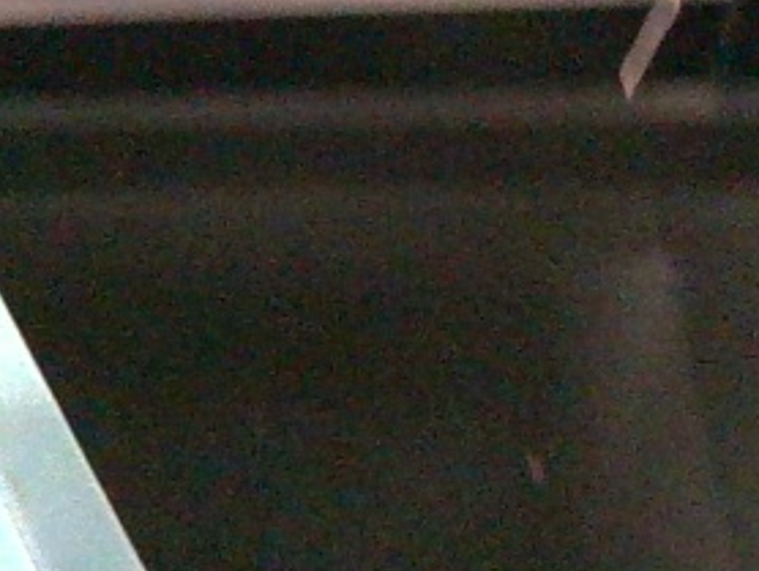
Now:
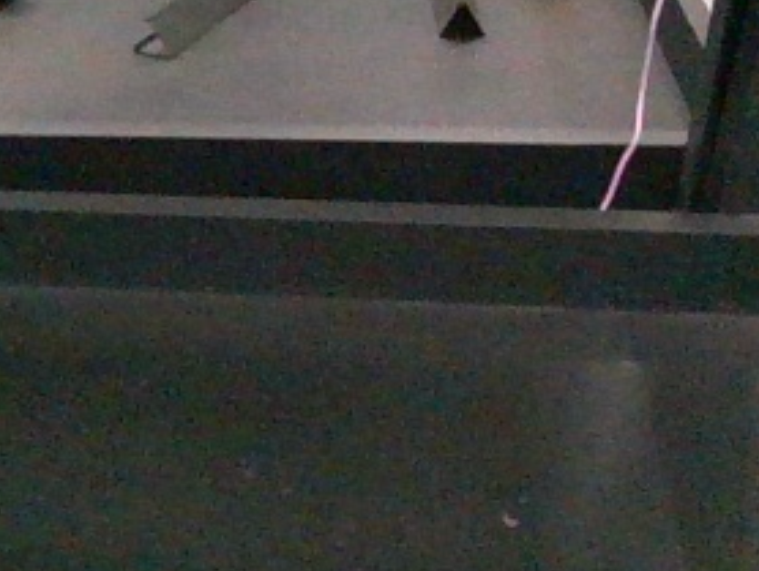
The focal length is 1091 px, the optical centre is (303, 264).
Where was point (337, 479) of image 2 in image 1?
[353, 430]
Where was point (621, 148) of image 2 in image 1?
[656, 5]
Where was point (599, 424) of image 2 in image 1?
[629, 345]
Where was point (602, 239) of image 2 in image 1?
[633, 127]
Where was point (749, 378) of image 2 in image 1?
out of view
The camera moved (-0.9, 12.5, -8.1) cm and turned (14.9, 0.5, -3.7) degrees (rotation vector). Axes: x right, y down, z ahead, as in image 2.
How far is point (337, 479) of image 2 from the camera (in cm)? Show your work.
Match in image 1: (353, 430)
Lens distortion: small
Without the rotation = (353, 430) rotated by (-14.9, -0.5, 3.7) degrees = (326, 742)
Parallax in y = 742 - 479 = 263 px
Pixels from centre = 742 - 264 = 478 px
Depth = (focal length * move down - pixels from centre * move ahead) / parallax = (1091 * 12.5 - 478 * (-8.1)) / 263 = (13637.5 - (-3871.8)) / 263 = 17509.3 / 263 = 66.6 cm
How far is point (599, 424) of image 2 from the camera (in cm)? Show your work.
Match in image 1: (629, 345)
Lens distortion: small
Without the rotation = (629, 345) rotated by (-14.9, -0.5, 3.7) degrees = (621, 664)
Parallax in y = 664 - 424 = 240 px
Pixels from centre = 664 - 264 = 400 px
Depth = (focal length * move down - pixels from centre * move ahead) / parallax = (1091 * 12.5 - 400 * (-8.1)) / 240 = (13637.5 - (-3240)) / 240 = 16877.5 / 240 = 70.3 cm
